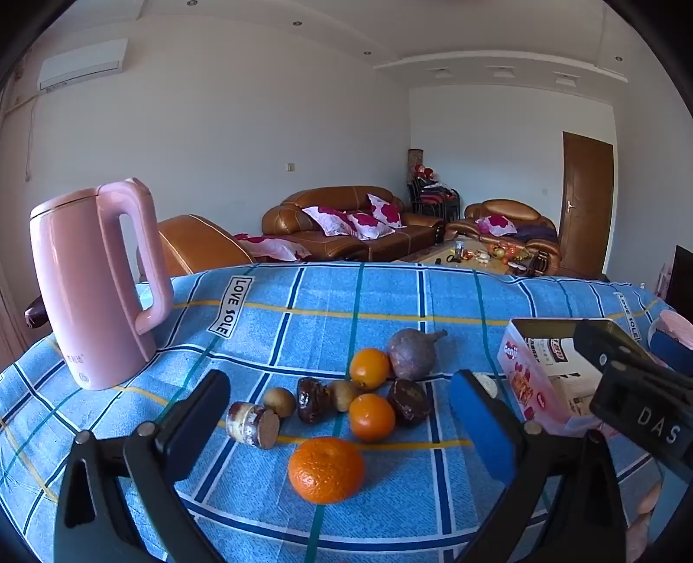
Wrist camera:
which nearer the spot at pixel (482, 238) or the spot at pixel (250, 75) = spot at pixel (250, 75)
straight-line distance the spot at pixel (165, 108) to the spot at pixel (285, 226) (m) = 1.5
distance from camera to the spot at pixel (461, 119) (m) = 3.2
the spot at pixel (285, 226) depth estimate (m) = 2.2
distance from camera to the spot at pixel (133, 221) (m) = 0.2
